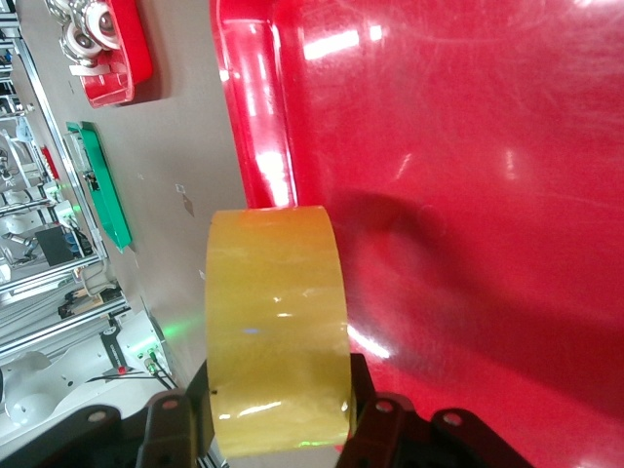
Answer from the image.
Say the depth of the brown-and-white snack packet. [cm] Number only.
no brown-and-white snack packet in view
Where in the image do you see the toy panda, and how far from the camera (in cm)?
toy panda not found
The spot at (x=387, y=146) — depth, in cm? Number only.
18.2
Any tape in view? Return a boolean.
true
